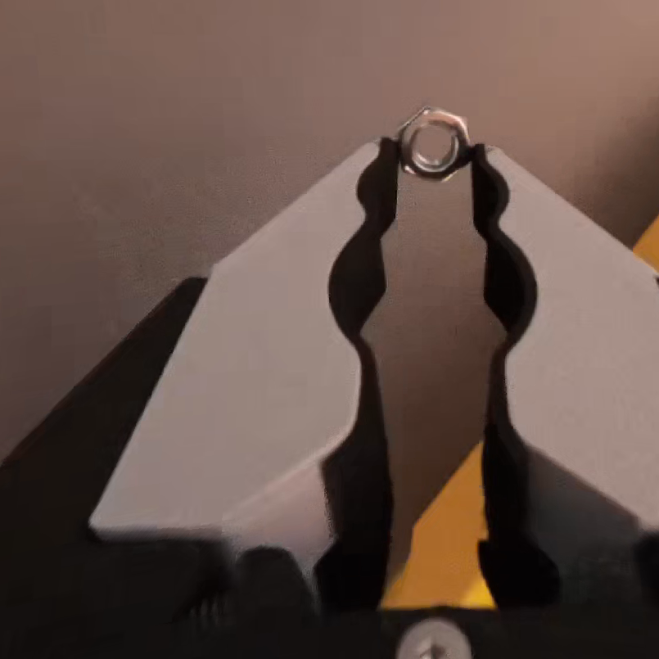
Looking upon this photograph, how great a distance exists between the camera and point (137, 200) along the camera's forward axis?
0.284 meters

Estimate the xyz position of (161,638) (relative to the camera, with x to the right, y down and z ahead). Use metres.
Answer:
(-0.012, 0.022, 0.061)

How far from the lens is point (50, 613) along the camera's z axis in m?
0.068

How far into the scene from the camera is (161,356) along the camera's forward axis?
88 millimetres

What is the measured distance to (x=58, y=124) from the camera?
27.9 cm

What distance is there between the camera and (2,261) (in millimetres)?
296

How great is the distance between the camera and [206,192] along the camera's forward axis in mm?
281

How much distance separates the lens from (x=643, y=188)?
0.264m

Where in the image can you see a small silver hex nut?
(431,152)

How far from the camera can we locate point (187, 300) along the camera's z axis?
96 millimetres
